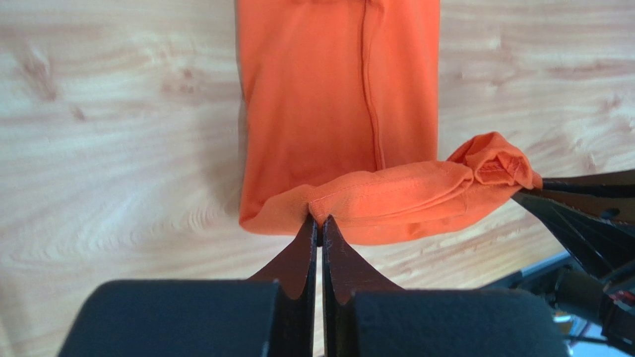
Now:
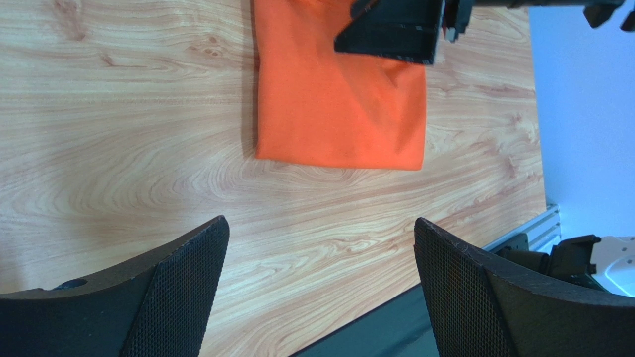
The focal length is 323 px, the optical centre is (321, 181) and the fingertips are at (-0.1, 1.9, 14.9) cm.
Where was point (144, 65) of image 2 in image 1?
[116, 114]
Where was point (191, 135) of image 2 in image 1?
[168, 177]
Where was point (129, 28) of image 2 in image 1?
[98, 78]
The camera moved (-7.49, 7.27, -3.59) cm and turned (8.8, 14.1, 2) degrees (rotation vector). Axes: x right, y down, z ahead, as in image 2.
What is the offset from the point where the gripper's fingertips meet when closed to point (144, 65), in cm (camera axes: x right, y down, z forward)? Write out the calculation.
Match in image 1: (116, 114)
Lens distortion: small
Without the rotation = (116, 114) rotated by (-8.8, -14.1, -2) degrees = (-15, 166)
Shift in x = -15 - 144 = -159 px
Pixels from centre = -15 - 321 = -336 px
Depth = (focal length × move right - pixels from centre × move ahead) / shift = (323 × (-7.49) - (-336) × (-3.59)) / (-159) = (-2419.27 - 1206.24) / (-159) = -3625.51 / (-159) = 22.8 cm
Right of the camera ≈ -12.7 cm
Down from the camera ≈ -8.3 cm
From the fingertips = (right, down, depth) - fingertips = (-12.7, -8.3, 22.8) - (-0.1, 1.9, 14.9) = (-12.6, -10.2, 7.9) cm
Between the fingers? no
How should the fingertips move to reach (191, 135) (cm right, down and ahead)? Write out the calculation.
Match in image 1: (168, 177)
Lens distortion: small
Without the rotation = (168, 177) rotated by (-8.8, -14.1, -2) degrees = (53, 239)
Shift in x = 53 - 191 = -138 px
Pixels from centre = 53 - 321 = -268 px
Depth = (focal length × move right - pixels from centre × move ahead) / shift = (323 × (-7.49) - (-268) × (-3.59)) / (-138) = (-2419.27 - 962.12) / (-138) = -3381.39 / (-138) = 24.5 cm
Right of the camera = (x - centre x) × depth / focal length = (191 - 321) × 24.5 / 323 = -9.9 cm
Down from the camera = (y - centre y) × depth / focal length = (135 - 181) × 24.5 / 323 = -3.5 cm
From the fingertips = (right, down, depth) - fingertips = (-9.9, -3.5, 24.5) - (-0.1, 1.9, 14.9) = (-9.8, -5.4, 9.6) cm
Between the fingers? no
